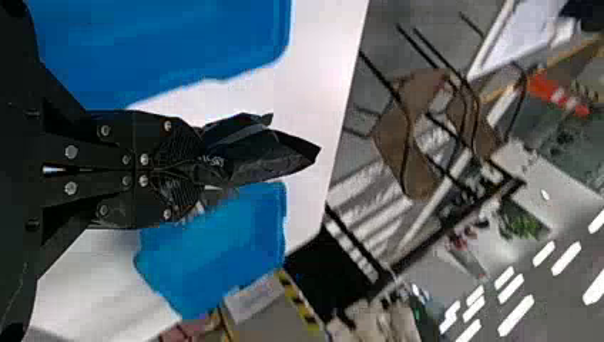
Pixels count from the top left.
Checking: how far is the spot at pixel column 277, row 301 from my camera right now?
a. 1.17 m
b. 11.90 m
c. 2.54 m
d. 5.49 m
c
Report the depth value at the spot at pixel column 160, row 70.
a. 0.25 m
b. 0.39 m
c. 0.16 m
a
Can you tell how far the spot at pixel column 401, row 20 is from the camera?
a. 19.04 m
b. 3.97 m
c. 1.81 m
d. 8.70 m
c
Is the camera closer to the spot at pixel column 295, row 106 than to the spot at pixel column 197, row 264?
a. No
b. Yes
b
Find out if the spot at pixel column 385, row 47 is farther than 1 m from the camera
a. No
b. Yes
b
Find the distance between the spot at pixel column 392, row 37 and the camera.
a. 0.66 m
b. 3.18 m
c. 1.88 m
d. 1.11 m
c
What's the as-the-crow-flies distance from the spot at pixel column 197, row 264 to the spot at pixel column 295, row 106?
a. 0.40 m
b. 0.05 m
c. 0.19 m
d. 0.09 m
a
How far is the spot at pixel column 385, row 47 from the spot at pixel column 392, row 37?
a. 0.04 m
b. 0.07 m
b
